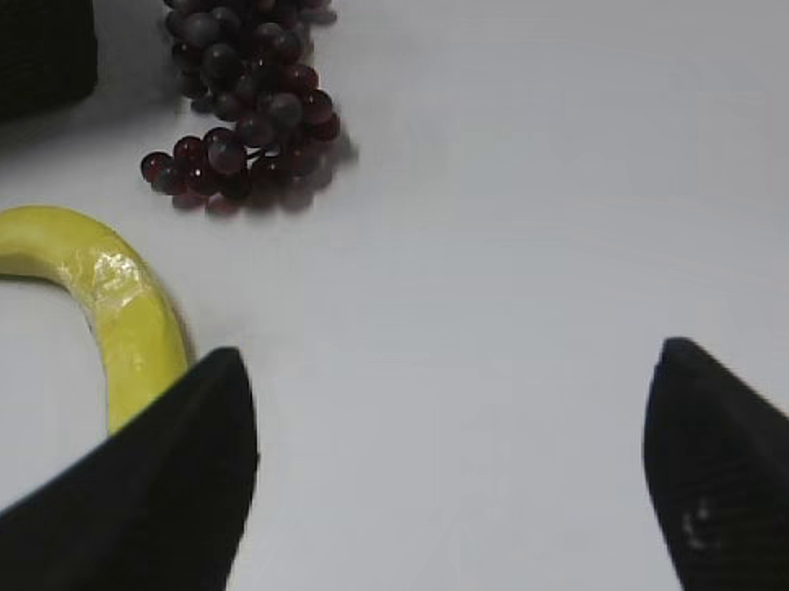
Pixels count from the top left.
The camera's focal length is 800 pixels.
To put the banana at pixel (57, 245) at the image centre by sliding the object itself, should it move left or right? right
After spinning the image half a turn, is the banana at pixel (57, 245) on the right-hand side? yes
